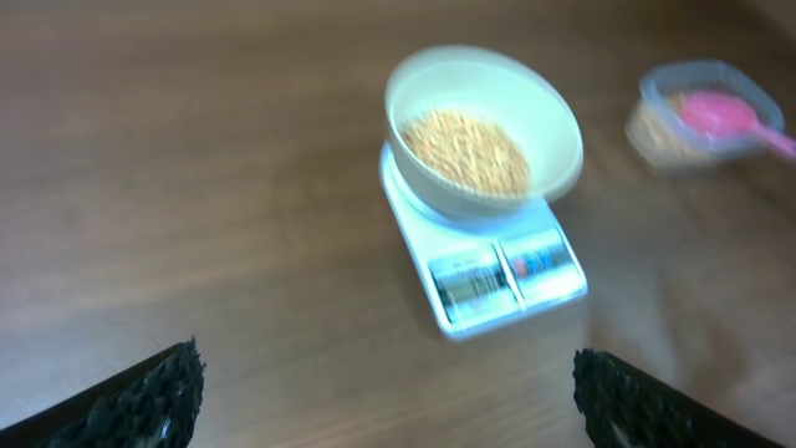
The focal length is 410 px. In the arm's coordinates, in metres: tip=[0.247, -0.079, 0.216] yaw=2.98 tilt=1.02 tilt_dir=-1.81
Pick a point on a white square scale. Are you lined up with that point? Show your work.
White square scale: pixel (495, 263)
Where the gripper would land, going straight down: (352, 438)
Offset right in the image: about 0.116 m
Offset up in the image: about 0.139 m
Image right, in the arm's axes = (cos(yaw), sin(yaw)) = (cos(2.98), sin(2.98)) = (-0.987, 0.161)
Image up, in the arm's axes = (-sin(yaw), cos(yaw)) = (-0.161, -0.987)
Move = offset right * image right + offset up * image up = 0.116 * (-0.987, 0.161) + 0.139 * (-0.161, -0.987) = (-0.137, -0.119) m
Goal = tip + move = (0.247, -0.079) + (-0.137, -0.119) = (0.110, -0.198) m
Length of the move = sqrt((-0.137)^2 + (-0.119)^2) = 0.181 m
Lined up (within 0.02 m)? 0.181 >= 0.02, so no
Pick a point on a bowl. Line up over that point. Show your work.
Bowl: pixel (468, 80)
Where the gripper would land, going straight down: (352, 438)
Offset right in the image: about 0.088 m
Offset up in the image: about 0.305 m
Image right, in the arm's axes = (cos(yaw), sin(yaw)) = (cos(2.98), sin(2.98)) = (-0.987, 0.161)
Image up, in the arm's axes = (-sin(yaw), cos(yaw)) = (-0.161, -0.987)
Move = offset right * image right + offset up * image up = 0.088 * (-0.987, 0.161) + 0.305 * (-0.161, -0.987) = (-0.136, -0.287) m
Goal = tip + move = (0.247, -0.079) + (-0.136, -0.287) = (0.111, -0.366) m
Length of the move = sqrt((-0.136)^2 + (-0.287)^2) = 0.318 m
Lined up already (within 0.02 m)? 0.318 >= 0.02, so no
